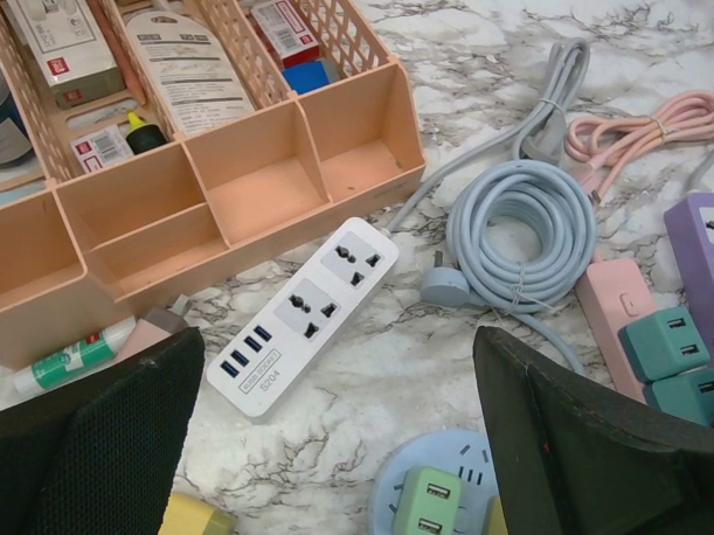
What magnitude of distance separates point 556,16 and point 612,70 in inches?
3.30

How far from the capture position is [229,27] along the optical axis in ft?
1.35

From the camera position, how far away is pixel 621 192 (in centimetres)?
44.8

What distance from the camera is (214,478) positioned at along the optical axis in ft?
1.07

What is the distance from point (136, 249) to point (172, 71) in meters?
0.16

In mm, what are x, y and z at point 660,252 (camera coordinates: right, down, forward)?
(260, -12, 427)

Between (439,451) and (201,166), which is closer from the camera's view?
(439,451)

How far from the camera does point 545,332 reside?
38.1 cm

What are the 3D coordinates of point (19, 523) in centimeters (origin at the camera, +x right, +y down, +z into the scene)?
(-4.6, 3.5, 6.8)

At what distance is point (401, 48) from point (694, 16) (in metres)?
0.34

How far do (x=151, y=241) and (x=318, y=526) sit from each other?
21.7 cm

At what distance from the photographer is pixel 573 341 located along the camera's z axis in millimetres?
387

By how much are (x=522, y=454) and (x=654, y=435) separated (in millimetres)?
42

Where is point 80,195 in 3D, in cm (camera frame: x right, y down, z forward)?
(-17.2, -4.4, 31.5)

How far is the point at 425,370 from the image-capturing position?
36.8 centimetres

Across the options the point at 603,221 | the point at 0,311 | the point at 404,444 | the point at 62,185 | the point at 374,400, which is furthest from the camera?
the point at 603,221

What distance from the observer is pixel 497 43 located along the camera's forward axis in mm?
505

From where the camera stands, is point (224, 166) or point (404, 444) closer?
point (404, 444)

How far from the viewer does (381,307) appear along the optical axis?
0.38 meters

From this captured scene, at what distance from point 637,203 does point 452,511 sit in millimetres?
326

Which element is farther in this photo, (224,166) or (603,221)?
(603,221)

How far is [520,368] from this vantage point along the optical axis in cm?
11.0

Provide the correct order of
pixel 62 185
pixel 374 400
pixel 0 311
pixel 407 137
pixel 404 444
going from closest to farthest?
pixel 0 311 → pixel 62 185 → pixel 404 444 → pixel 374 400 → pixel 407 137
